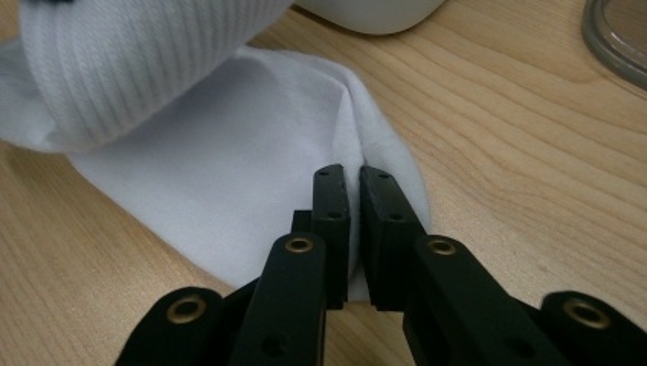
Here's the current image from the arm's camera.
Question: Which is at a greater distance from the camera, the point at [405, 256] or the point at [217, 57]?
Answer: The point at [217, 57]

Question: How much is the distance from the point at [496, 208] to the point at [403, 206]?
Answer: 5.6 cm

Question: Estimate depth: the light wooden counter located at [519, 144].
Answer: 12.5 cm

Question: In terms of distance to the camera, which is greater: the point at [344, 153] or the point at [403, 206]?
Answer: The point at [344, 153]

